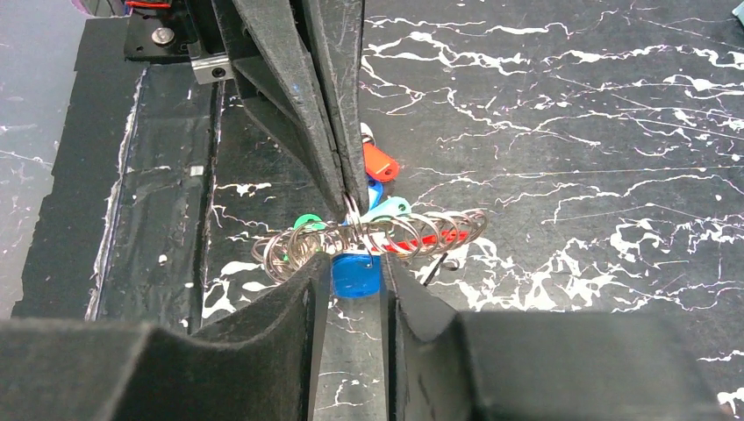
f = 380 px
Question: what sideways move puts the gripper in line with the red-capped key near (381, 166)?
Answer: Right: 0.016 m.

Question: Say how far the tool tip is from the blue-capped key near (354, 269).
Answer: 0.011 m.

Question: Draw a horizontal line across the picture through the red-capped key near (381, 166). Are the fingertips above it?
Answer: No.

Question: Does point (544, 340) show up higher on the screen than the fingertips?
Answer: No.

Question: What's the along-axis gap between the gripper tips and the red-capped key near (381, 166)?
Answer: 0.137 m.

